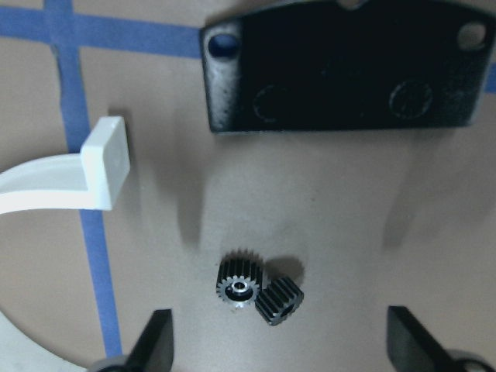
lens-to-small black toothed gear at (241, 286) distance: 7 in
the small black toothed gear at (241, 286) left-right relation to gripper: left
